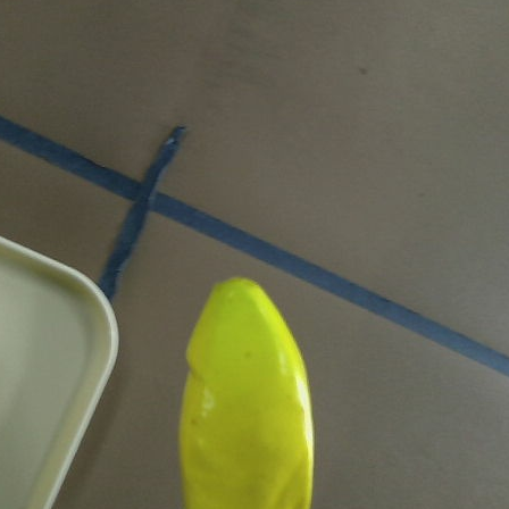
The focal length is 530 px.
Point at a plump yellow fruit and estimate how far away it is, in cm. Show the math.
Pixel: (245, 426)
Edge pixels: (183, 405), (309, 405)
Size in pixels = 309 − 183 = 126 px
True size ≈ 3.3 cm
Distance = focal length × true size / size in pixels = 530 × 3.3 / 126 = 13.9 cm
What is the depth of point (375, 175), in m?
0.28
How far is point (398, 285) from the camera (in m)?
0.28
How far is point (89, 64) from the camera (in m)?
0.25
